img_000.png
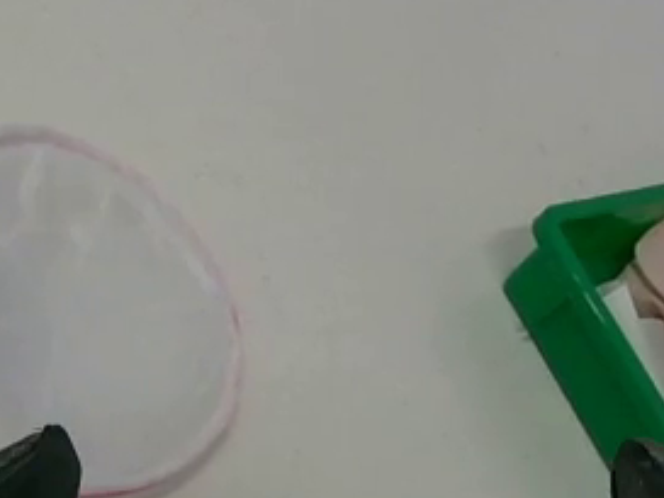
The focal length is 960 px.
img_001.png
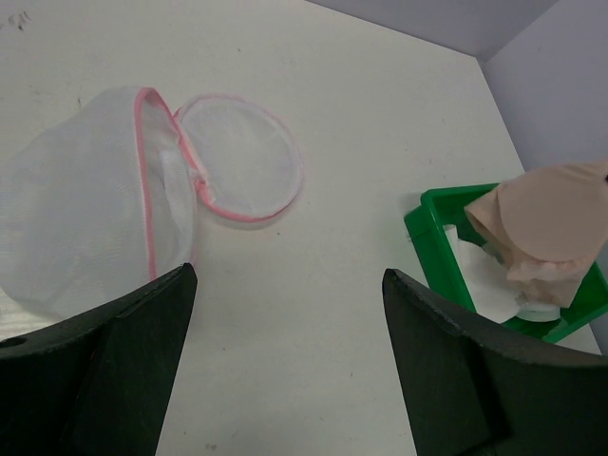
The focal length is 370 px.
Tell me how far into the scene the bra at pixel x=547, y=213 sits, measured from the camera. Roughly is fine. 16 inches.
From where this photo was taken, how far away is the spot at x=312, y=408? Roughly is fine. 15 inches.
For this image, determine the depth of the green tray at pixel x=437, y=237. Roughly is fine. 19 inches.
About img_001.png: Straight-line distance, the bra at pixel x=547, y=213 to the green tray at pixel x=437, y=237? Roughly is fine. 5 inches.
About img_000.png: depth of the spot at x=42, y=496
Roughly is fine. 5 inches.
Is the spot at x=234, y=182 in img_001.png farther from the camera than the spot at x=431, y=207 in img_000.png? No.
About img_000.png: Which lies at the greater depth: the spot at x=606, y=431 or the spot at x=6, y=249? The spot at x=606, y=431.
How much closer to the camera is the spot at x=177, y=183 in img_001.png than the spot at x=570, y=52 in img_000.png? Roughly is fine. 17 inches.
